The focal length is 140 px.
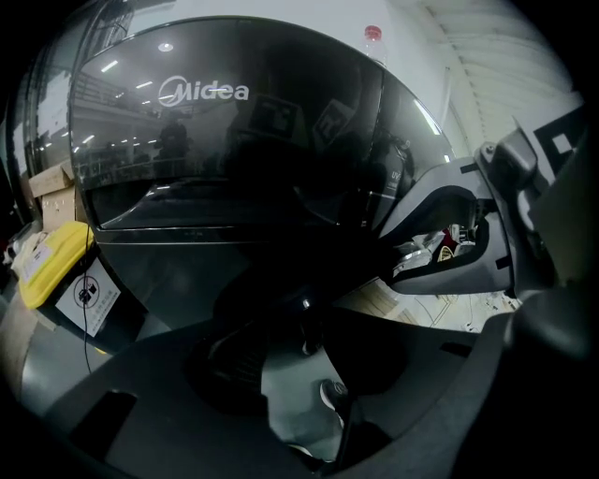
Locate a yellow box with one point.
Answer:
(51,263)

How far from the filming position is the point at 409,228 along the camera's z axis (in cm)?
10.1

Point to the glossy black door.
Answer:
[234,160]

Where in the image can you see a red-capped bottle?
[373, 40]

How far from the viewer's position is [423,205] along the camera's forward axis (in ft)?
0.295
